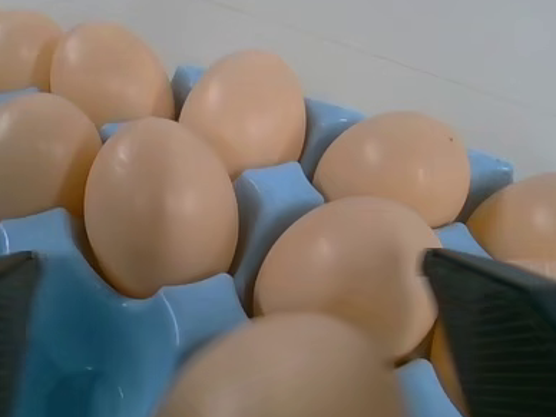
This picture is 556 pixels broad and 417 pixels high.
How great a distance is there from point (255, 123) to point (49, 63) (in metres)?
0.077

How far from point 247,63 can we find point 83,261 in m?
0.081

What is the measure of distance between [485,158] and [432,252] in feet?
0.295

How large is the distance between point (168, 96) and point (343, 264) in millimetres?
94

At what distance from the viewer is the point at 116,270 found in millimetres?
135

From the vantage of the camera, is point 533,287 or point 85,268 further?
point 85,268

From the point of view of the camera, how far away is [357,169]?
6.08 inches

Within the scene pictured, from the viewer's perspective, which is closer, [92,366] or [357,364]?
[357,364]

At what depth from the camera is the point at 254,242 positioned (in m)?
0.148

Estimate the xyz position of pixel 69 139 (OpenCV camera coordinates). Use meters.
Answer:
(-0.056, -0.019, 0.148)

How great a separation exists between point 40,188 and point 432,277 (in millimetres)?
98

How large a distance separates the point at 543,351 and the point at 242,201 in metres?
0.095

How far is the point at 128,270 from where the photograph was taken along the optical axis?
133 millimetres

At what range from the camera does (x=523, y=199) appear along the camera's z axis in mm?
161

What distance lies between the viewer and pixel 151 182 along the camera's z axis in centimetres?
13.3

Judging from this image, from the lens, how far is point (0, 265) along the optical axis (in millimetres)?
85

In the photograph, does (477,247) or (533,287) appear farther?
(477,247)

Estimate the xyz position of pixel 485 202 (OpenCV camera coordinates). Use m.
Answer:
(0.060, -0.001, 0.174)

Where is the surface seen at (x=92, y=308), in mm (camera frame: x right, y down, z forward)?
(-45, 25, 133)

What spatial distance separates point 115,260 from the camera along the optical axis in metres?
0.134

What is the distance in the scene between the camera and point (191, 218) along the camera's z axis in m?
0.135
